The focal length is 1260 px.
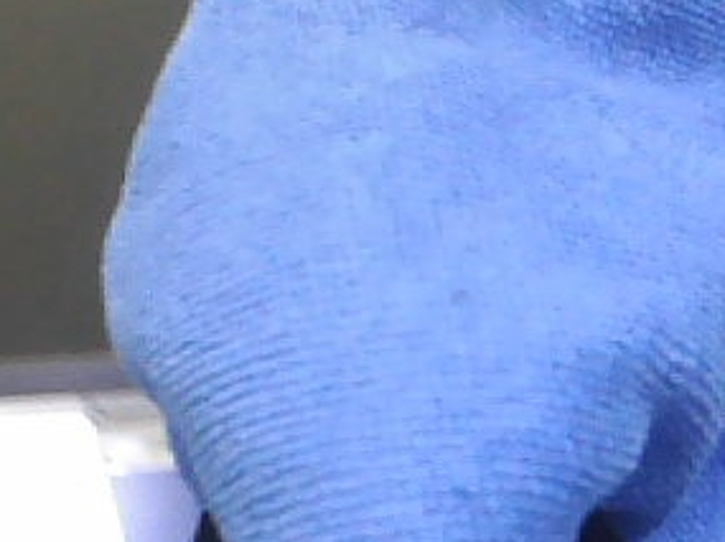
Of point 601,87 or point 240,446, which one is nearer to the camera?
point 240,446

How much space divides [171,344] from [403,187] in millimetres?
25

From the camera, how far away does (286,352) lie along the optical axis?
0.335 ft

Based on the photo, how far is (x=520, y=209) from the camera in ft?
0.37

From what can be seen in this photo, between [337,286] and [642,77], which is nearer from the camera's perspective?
[337,286]

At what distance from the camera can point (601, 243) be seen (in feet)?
0.37

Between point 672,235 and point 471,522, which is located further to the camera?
point 672,235

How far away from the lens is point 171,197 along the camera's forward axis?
0.384 ft

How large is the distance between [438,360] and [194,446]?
0.070 ft

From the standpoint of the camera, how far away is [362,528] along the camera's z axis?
3.69 inches

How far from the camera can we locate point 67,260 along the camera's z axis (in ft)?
1.85

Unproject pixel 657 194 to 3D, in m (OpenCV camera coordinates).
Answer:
(0.028, -0.007, 0.118)

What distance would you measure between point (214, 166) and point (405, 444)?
0.04 m

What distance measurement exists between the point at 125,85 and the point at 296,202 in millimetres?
571

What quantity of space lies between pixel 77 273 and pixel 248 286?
1.529 feet

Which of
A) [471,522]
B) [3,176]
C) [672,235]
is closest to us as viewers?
[471,522]

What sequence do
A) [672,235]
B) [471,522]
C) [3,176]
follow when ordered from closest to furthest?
[471,522], [672,235], [3,176]

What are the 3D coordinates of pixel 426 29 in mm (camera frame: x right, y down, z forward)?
(6, -23, 120)

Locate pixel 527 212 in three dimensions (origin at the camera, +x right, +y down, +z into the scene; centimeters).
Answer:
(1.5, -0.5, 11.4)

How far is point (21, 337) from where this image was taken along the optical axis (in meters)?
0.53

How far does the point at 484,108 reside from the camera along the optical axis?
0.12 metres

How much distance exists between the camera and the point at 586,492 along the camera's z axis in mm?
99

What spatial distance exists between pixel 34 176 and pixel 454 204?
0.52 m
